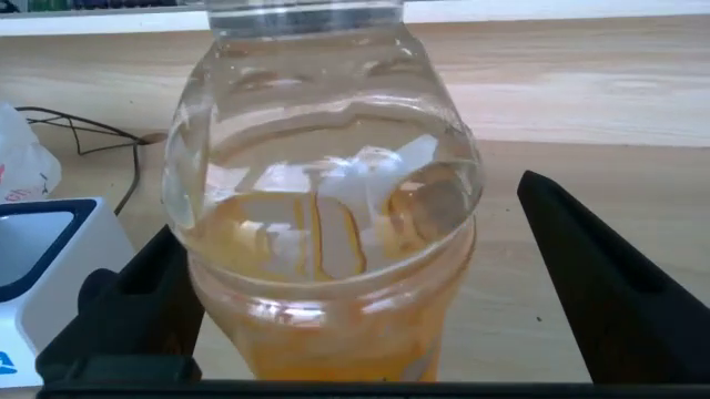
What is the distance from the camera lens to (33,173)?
0.394m

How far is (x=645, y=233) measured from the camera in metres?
0.278

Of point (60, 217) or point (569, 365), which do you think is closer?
point (569, 365)

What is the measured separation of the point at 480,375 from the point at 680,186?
0.283 m

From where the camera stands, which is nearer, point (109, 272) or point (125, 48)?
point (109, 272)

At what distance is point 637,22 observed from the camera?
34.8 cm

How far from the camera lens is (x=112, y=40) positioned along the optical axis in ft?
1.702

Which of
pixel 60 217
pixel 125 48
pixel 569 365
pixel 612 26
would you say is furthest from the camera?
pixel 125 48

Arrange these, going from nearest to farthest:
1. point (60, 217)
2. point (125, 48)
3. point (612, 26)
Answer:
point (60, 217) → point (612, 26) → point (125, 48)

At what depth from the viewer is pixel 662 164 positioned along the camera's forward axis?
36.3cm

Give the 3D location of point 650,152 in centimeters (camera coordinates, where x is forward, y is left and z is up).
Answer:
(38.7, -31.7, 5.0)

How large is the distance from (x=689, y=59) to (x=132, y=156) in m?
0.656

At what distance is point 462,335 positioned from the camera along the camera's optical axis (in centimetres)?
21.5

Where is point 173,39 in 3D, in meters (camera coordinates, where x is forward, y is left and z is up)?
(0.499, 0.249, 0.221)

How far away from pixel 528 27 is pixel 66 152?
633mm

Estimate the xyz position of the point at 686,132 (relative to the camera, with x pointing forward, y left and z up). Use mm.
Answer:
(387, -356, 72)

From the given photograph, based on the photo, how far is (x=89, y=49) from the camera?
537 millimetres

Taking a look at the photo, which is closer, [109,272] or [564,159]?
[109,272]

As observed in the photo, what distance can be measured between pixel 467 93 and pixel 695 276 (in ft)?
0.885

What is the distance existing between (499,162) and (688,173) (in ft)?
0.555

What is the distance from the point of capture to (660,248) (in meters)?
0.263

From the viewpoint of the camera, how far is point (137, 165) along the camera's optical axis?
47.1 centimetres

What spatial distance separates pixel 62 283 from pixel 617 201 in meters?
0.421
